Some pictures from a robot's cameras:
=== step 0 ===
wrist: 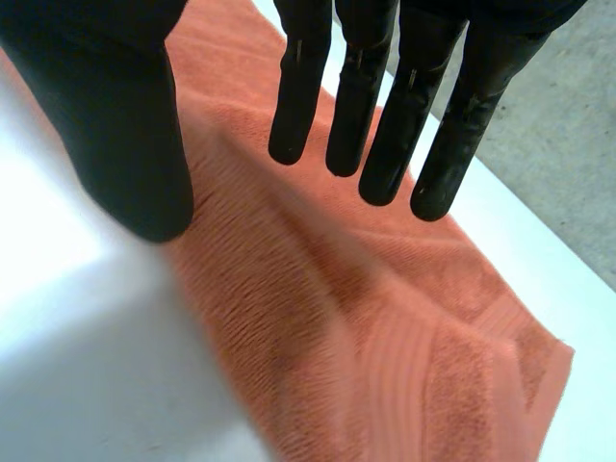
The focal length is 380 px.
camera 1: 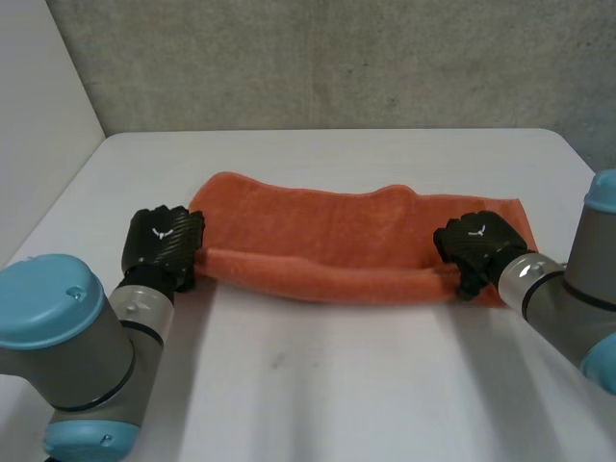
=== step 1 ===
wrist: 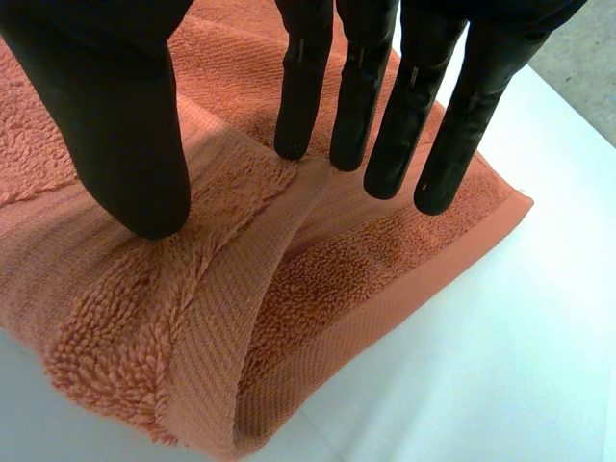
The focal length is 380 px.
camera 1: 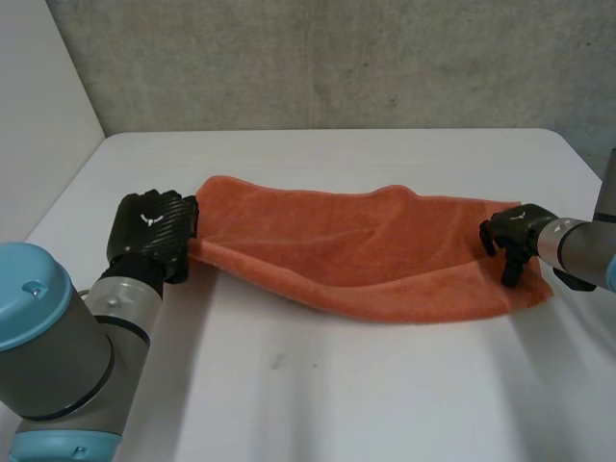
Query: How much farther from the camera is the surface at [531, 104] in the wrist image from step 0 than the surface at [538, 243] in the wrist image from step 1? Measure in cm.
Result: 30.1
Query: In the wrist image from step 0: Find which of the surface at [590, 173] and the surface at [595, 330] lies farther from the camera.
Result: surface at [590, 173]
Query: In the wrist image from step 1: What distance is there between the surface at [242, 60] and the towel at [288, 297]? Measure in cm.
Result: 11.4
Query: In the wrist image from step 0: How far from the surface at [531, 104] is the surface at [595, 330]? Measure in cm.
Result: 32.7
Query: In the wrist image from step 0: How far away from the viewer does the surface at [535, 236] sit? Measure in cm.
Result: 51.4
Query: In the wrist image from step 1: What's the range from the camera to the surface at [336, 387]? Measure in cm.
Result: 13.3
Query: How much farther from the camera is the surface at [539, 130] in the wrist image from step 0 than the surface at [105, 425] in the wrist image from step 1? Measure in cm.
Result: 45.1
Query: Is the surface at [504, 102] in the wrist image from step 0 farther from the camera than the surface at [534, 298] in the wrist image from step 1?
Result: yes
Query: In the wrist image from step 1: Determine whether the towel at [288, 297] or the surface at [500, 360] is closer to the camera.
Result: towel at [288, 297]
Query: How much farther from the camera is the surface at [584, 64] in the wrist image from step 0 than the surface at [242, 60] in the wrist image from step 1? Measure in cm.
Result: 32.8
